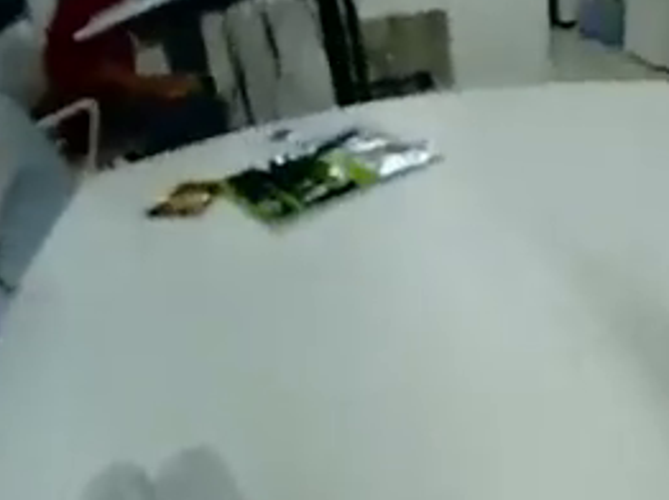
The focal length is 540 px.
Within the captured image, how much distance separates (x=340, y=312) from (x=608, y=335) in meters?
0.141

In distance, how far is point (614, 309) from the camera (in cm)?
24.9

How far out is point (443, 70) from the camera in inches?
77.24

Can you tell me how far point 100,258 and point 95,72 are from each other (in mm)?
1277

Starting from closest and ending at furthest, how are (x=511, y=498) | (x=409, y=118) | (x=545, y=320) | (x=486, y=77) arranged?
(x=511, y=498) < (x=545, y=320) < (x=409, y=118) < (x=486, y=77)

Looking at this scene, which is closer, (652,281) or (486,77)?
(652,281)

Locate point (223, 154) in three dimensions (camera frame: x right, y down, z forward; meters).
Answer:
(-0.113, -0.100, 0.531)

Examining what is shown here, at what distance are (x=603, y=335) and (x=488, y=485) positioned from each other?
0.104 m

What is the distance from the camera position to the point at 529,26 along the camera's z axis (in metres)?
1.805

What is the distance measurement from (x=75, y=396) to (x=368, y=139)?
1.072 feet

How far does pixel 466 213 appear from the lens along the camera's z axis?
1.153ft

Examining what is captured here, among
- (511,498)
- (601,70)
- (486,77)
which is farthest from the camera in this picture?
(601,70)

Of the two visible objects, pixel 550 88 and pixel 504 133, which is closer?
pixel 504 133

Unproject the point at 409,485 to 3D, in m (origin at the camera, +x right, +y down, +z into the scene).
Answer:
(0.028, 0.091, 0.190)

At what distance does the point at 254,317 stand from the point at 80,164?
4.875 feet

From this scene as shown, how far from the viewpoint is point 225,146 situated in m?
0.548

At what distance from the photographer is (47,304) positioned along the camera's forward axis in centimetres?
37.4

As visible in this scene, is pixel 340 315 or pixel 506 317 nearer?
pixel 506 317

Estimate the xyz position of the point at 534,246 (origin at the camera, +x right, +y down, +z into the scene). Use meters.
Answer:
(0.119, -0.005, 0.307)

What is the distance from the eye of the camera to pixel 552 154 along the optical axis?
0.411m

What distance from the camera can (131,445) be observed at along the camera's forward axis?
0.238 metres

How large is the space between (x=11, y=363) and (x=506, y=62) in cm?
195.3

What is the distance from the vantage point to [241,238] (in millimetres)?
379
